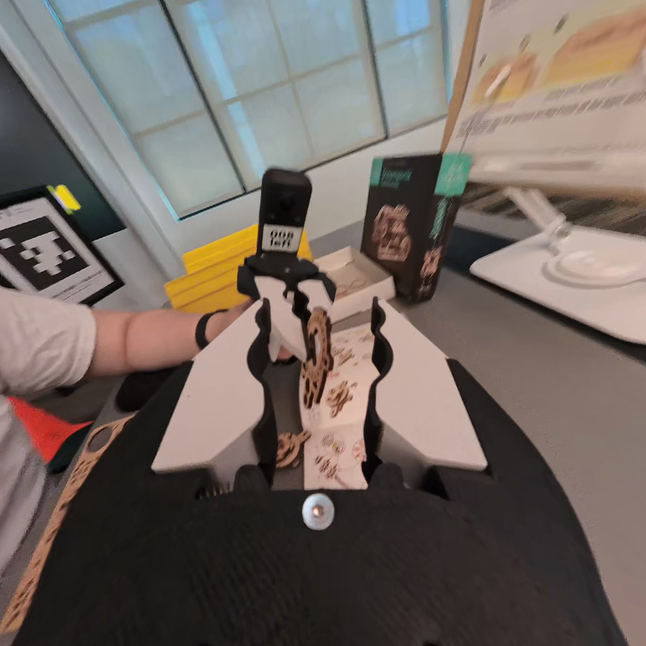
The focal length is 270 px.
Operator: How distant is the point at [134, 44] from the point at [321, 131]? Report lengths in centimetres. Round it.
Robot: 156
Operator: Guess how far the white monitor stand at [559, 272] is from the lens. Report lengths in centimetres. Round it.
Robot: 32
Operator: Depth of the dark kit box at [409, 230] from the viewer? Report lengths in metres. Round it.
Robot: 0.35
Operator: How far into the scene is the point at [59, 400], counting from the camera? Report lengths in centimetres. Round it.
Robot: 195
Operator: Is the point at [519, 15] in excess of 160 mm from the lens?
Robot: Yes
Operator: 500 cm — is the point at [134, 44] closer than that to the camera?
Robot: Yes
